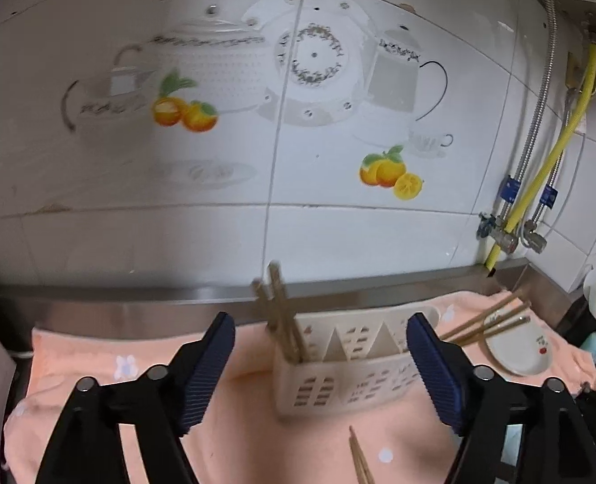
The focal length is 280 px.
Operator: Roughly how far is the peach towel @ (98, 364) from the spot at (100, 364) in the actual scene (millimeters)? Roughly is fine.
Robot: 5 millimetres.
Operator: How much distance lies between the spot at (198, 290) and the spot at (136, 301), point to point (millimeters)? Roughly is fine.
Robot: 80 millimetres.
Operator: how far away is the spot at (87, 247) from the camera in this shot
Measure in millimeters. Roughly is fine.
Robot: 255 millimetres.
